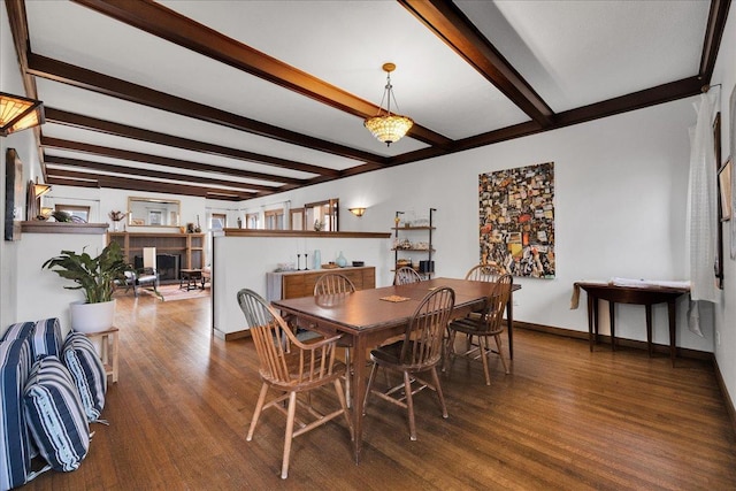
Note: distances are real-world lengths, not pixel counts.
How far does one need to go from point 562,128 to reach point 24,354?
5.35 meters

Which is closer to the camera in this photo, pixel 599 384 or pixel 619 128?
pixel 599 384

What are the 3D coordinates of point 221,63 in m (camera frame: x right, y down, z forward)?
(-1.30, -1.61, 2.99)

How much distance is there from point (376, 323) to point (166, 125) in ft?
14.5

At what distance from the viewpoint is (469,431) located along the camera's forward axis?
6.99 ft

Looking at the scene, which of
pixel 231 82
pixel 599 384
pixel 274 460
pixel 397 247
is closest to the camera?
pixel 274 460

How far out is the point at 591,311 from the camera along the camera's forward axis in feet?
12.1

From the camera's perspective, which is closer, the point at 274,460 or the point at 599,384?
the point at 274,460

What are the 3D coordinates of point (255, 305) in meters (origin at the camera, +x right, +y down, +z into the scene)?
(-0.64, 0.34, 1.94)

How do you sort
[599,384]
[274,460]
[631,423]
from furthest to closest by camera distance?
[599,384]
[631,423]
[274,460]

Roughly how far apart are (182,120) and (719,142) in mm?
5472

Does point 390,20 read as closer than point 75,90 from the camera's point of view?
Yes

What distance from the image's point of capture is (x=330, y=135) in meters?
5.09

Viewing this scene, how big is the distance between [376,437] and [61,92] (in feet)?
15.0

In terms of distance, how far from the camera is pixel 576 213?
4.10 metres

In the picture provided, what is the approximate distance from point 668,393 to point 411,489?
7.77 ft

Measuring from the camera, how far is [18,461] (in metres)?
1.64

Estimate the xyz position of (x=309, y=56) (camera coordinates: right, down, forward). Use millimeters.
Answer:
(-497, -1615, 2896)

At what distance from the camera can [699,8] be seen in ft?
7.75

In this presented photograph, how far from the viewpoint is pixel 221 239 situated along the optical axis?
169 inches

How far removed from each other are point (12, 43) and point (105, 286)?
5.96 feet

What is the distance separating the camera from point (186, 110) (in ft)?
12.4

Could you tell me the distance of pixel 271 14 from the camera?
2346 millimetres
